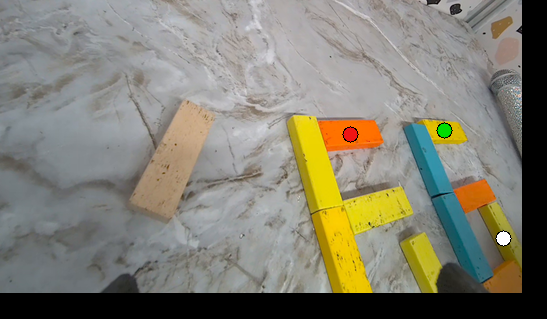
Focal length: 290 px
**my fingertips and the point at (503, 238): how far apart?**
Estimated at 39.9 cm.

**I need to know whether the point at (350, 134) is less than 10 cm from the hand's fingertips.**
No

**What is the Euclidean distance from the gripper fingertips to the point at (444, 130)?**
39.7 cm from the fingertips.

